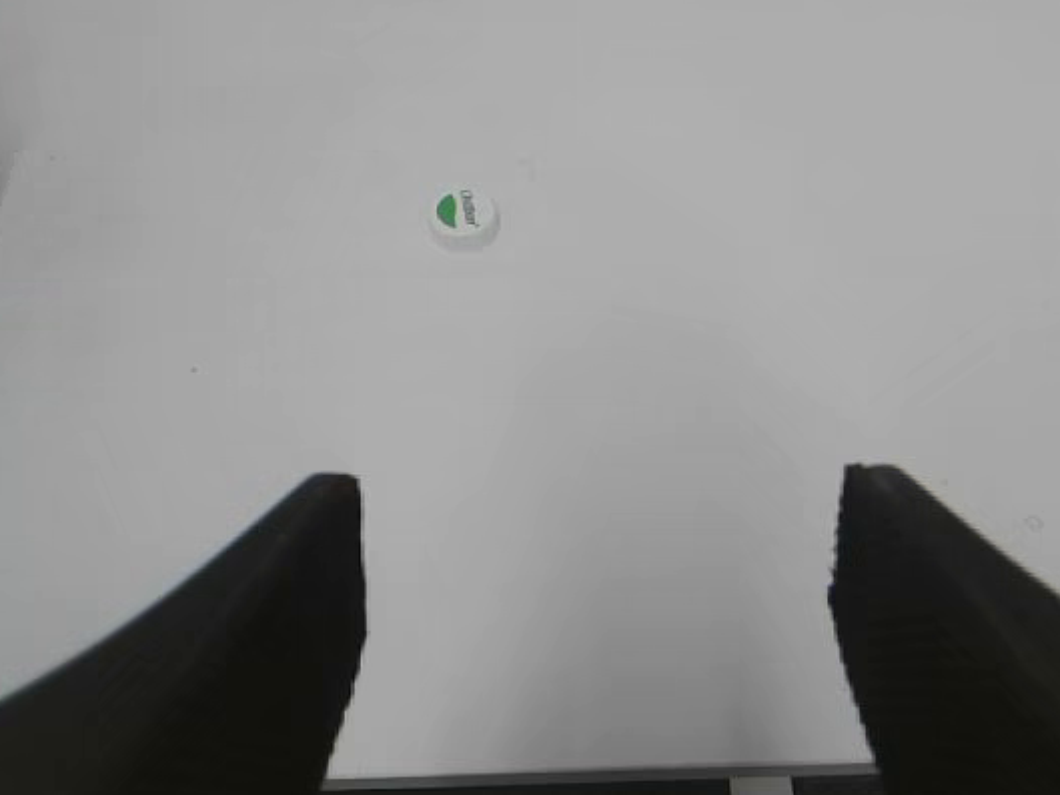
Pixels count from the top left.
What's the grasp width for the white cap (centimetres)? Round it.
3 cm
